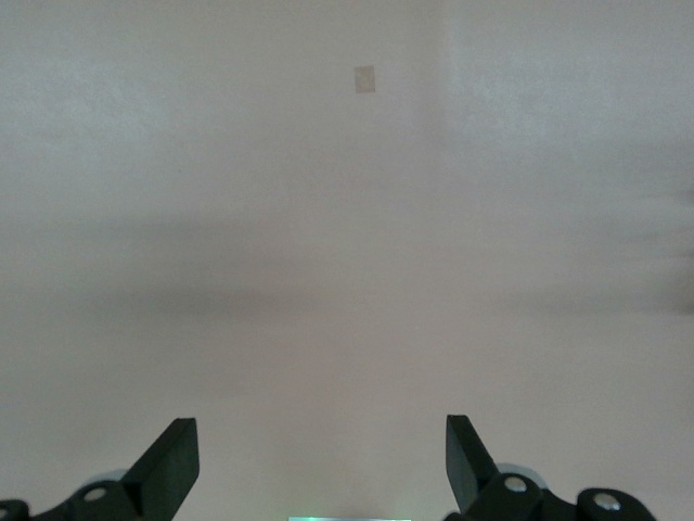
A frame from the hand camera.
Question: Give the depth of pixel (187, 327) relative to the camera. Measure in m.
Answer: About 0.575m from the camera.

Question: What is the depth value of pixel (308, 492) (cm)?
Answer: Estimated at 64.3cm.

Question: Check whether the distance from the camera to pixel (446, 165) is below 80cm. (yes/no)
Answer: yes

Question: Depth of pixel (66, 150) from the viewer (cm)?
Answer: It's roughly 51.6cm from the lens.

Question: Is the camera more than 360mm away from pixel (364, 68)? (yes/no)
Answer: yes

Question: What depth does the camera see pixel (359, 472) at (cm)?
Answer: Somewhere near 63.3cm.

